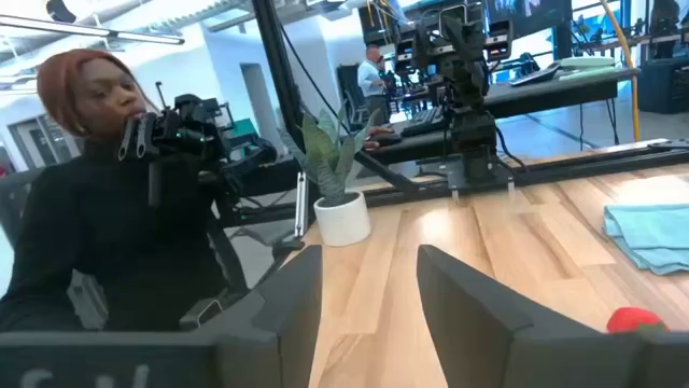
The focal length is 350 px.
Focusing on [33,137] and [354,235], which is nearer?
[354,235]

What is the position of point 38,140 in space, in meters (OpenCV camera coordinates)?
(-3.723, -0.672, 4.218)

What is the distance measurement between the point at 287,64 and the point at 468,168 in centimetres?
43.8

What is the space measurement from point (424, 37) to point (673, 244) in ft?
1.400

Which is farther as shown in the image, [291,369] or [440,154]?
[440,154]

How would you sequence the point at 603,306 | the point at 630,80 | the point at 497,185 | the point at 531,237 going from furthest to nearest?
1. the point at 630,80
2. the point at 497,185
3. the point at 531,237
4. the point at 603,306

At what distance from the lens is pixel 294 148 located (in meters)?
0.638

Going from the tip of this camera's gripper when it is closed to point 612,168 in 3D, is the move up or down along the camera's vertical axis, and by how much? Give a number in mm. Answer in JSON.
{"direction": "up", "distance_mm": 70}

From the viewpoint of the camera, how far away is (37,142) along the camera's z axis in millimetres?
4220

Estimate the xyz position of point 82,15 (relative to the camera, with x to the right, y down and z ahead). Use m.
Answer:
(-3.277, -2.267, 4.343)

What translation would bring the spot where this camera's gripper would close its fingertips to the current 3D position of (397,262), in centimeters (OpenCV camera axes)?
(7.3, 8.2, 41.7)

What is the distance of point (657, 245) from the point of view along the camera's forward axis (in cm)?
39.8

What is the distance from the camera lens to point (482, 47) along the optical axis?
53.1 centimetres

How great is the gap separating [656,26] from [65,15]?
6.882m

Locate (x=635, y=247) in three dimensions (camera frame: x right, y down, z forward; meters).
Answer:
(0.345, 0.061, 0.405)

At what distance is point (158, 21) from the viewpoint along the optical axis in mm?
4846

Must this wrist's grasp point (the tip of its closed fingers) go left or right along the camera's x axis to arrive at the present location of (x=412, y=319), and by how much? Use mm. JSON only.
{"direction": "right", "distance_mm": 69}

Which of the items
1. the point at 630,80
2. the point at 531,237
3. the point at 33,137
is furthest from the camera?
the point at 33,137

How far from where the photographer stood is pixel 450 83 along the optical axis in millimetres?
654

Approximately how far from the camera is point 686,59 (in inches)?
150.25

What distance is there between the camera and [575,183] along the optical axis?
2.119ft

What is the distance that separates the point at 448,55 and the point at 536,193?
30.4 centimetres

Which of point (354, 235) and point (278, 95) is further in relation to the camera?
point (278, 95)

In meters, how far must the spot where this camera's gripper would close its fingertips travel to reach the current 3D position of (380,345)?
0.294

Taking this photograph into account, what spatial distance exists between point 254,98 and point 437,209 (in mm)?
5317

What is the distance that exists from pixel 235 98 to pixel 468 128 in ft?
17.368

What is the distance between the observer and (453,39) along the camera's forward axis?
524mm
